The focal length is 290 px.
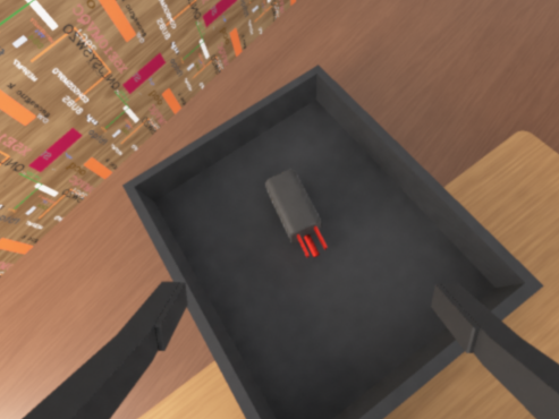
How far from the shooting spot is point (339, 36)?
28.4cm

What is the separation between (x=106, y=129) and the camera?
1.619 feet

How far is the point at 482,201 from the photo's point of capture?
8.44 inches

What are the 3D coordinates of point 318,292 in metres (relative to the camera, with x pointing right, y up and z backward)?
(0.026, -0.057, -0.201)

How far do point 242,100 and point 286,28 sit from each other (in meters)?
0.09

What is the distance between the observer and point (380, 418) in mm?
149

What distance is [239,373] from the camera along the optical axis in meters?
0.17

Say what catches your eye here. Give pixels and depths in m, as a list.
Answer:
- tray [340, 300]: 0.198 m
- charger [295, 210]: 0.194 m

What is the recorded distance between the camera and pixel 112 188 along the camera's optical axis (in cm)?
25.0

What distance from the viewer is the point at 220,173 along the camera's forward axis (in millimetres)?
240

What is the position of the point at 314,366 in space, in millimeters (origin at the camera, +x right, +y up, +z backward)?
(22, -99, -186)

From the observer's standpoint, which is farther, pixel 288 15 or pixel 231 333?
pixel 288 15

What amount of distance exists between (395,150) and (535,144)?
122 mm

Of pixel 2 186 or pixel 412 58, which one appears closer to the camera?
pixel 412 58

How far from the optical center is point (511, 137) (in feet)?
0.75

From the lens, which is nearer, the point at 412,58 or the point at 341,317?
the point at 341,317

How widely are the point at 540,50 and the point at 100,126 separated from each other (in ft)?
1.86

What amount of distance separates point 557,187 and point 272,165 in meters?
0.21
